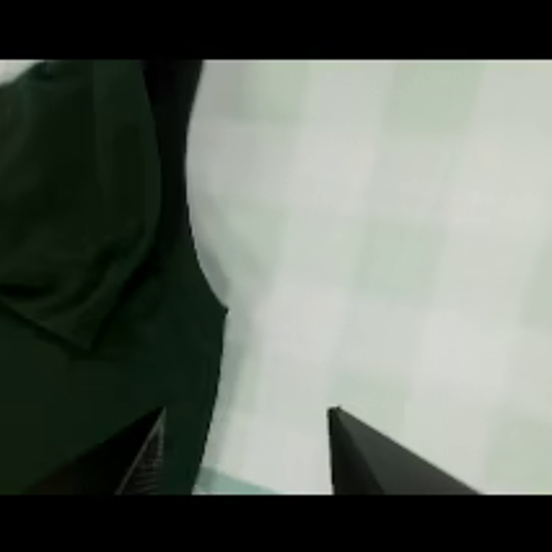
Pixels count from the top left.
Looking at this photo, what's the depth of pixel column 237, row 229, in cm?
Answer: approx. 31.9 centimeters
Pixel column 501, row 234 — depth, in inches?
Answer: approx. 10.8 inches
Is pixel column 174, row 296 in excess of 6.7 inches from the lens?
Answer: yes
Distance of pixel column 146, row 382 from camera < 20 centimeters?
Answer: no
